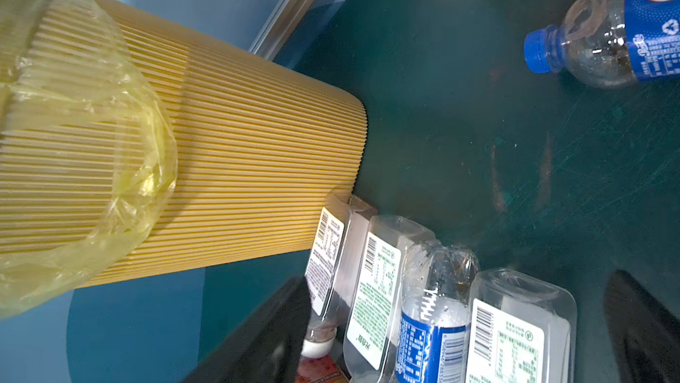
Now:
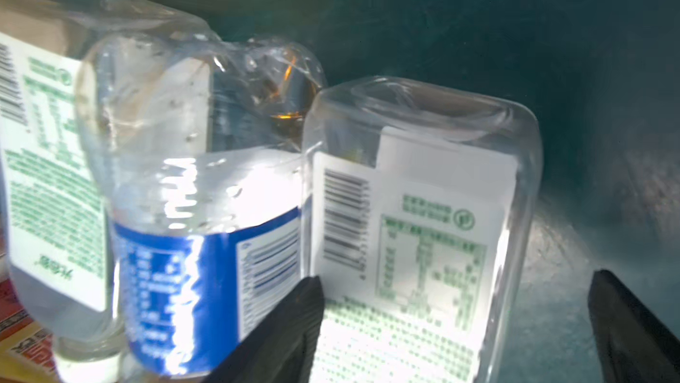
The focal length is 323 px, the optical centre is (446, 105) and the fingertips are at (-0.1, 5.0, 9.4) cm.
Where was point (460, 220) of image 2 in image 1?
[527, 336]
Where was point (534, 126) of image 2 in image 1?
[570, 300]
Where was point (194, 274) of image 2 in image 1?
[428, 342]
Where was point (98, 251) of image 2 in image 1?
[382, 336]
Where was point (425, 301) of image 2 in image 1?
[515, 380]
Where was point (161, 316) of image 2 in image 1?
[413, 360]
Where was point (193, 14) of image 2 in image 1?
[430, 229]
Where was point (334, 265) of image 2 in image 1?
[478, 357]
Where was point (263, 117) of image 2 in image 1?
[453, 282]
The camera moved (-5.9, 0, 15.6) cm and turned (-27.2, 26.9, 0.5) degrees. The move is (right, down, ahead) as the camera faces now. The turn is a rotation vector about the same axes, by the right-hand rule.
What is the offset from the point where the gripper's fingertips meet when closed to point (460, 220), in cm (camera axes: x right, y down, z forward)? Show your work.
Match in image 1: (527, 336)
Lens distortion: small
Corrected for the turn = (527, 336) rotated by (27.2, -26.9, -0.5) degrees = (370, 150)
Disparity in x = 370 − 460 = -90 px
Pixels from centre = 370 − 446 = -76 px
Depth = (focal length × move right − pixels from centre × move ahead) / disparity = (323 × (-5.9) − (-76) × 15.6) / (-90) = (-1905.7 − (-1185.6)) / (-90) = -720.1 / (-90) = 8.0 cm
Right of the camera ≈ 0.4 cm
Down from the camera ≈ 2.7 cm
From the fingertips = (right, down, depth) − fingertips = (0.4, 2.7, 8.0) − (-0.1, 5.0, 9.4) = (0.5, -2.3, -1.4) cm
Is that point where the fingertips would close? no
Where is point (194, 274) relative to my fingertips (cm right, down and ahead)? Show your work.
Match in image 1: (428, 342)
Lens distortion: small, but non-square pixels can throw off triangulation
Estimated depth ≈ 8.8 cm
Right of the camera ≈ -6.9 cm
Down from the camera ≈ 4.3 cm
From the fingertips = (right, down, depth) − fingertips = (-6.9, 4.3, 8.8) − (-0.1, 5.0, 9.4) = (-6.8, -0.7, -0.6) cm
Is that point where the fingertips would close? no
